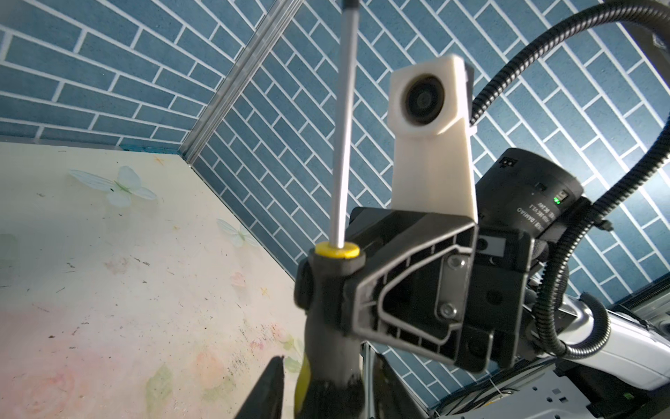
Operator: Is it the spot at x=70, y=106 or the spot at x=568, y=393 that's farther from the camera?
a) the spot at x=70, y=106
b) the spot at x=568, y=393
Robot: a
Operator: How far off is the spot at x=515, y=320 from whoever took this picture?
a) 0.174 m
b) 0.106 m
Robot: b
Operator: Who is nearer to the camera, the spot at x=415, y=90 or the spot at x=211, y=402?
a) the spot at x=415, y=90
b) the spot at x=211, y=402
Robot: a
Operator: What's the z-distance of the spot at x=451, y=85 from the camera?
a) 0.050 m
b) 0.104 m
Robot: b
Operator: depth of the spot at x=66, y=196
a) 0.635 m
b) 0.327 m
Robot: b
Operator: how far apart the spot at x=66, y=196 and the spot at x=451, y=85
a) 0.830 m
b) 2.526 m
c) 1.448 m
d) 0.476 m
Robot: d
